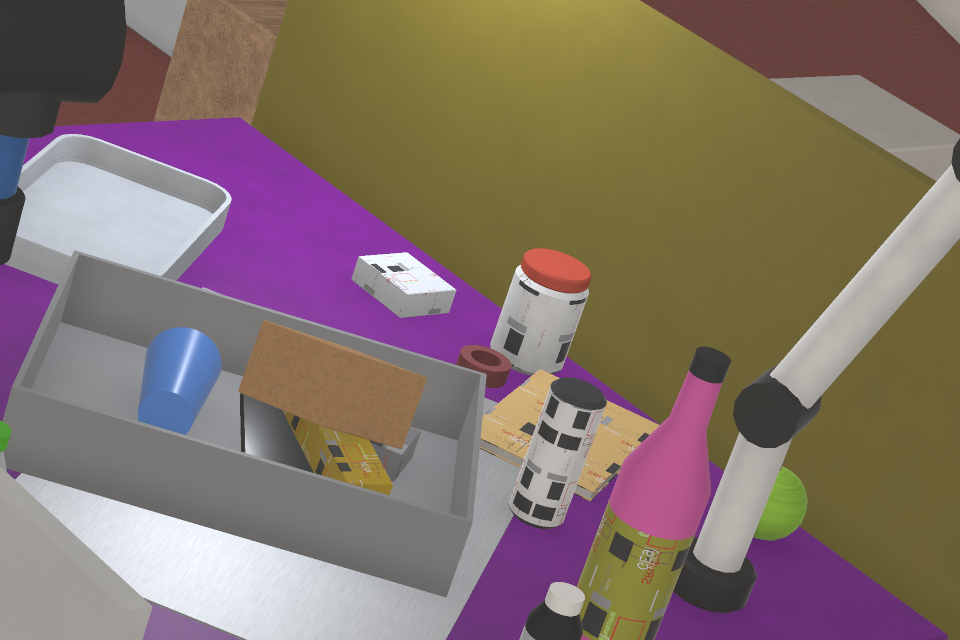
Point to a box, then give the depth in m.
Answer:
(332, 385), 2.419 m

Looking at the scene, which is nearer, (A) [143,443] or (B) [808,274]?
(A) [143,443]

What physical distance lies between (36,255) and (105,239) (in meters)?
0.135

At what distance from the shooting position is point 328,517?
2.385m

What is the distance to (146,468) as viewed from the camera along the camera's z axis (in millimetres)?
2374

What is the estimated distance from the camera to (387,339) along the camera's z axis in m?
2.845

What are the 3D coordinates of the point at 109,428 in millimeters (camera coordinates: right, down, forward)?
(-308, 90, 2360)

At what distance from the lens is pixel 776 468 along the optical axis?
2500mm

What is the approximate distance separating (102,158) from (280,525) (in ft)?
2.406

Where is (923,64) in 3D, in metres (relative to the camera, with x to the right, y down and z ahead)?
(1.072, -0.618, 6.854)

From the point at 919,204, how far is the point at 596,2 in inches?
24.97

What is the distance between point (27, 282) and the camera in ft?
8.896

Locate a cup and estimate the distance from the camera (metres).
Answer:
(177, 378), 2.479 metres

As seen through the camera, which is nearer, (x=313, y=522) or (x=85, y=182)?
(x=313, y=522)

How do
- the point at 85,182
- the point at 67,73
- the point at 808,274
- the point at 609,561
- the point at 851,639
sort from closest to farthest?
the point at 67,73
the point at 609,561
the point at 851,639
the point at 808,274
the point at 85,182

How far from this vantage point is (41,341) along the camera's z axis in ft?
8.063

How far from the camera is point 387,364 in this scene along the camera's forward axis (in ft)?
8.073

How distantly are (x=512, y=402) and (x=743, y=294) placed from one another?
257mm

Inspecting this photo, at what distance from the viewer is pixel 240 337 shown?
2645mm
